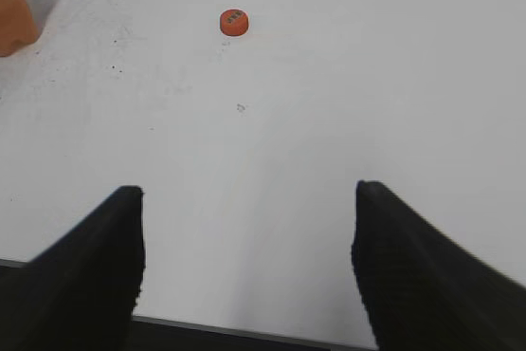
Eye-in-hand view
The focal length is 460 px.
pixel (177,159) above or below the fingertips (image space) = above
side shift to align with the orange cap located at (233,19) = 1.1 cm left
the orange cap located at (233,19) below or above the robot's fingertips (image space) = above
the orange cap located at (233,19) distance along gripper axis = 37.1 cm
